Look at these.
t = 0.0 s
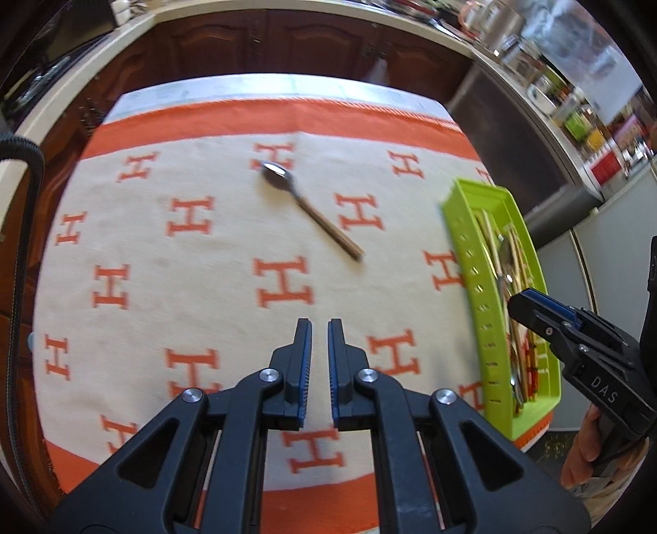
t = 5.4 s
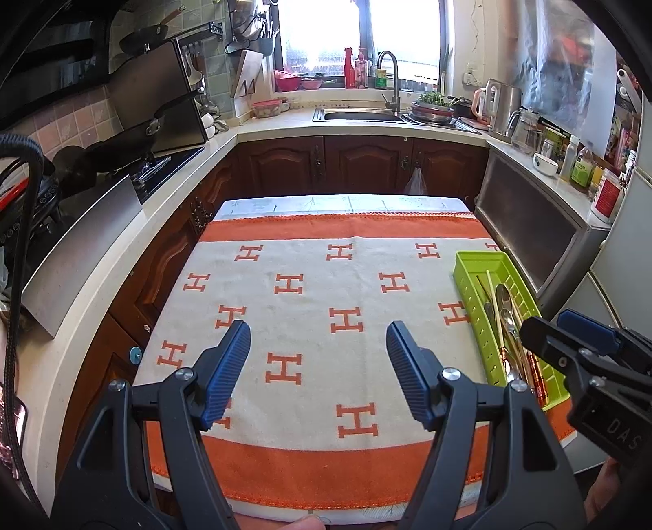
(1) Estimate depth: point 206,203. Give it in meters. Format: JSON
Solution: {"estimate_m": 0.667}
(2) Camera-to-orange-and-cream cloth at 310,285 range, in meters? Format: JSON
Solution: {"estimate_m": 0.382}
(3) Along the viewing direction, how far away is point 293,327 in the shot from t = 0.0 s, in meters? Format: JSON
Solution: {"estimate_m": 0.190}
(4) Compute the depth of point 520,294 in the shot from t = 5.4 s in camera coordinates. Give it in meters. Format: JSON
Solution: {"estimate_m": 0.303}
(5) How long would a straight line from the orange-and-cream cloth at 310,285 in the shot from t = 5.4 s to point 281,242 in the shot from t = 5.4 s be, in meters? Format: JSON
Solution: {"estimate_m": 0.121}
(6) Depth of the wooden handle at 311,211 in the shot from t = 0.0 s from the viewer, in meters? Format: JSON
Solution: {"estimate_m": 0.230}
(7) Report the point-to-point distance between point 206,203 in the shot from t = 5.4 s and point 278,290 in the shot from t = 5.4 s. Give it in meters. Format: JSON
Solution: {"estimate_m": 0.445}
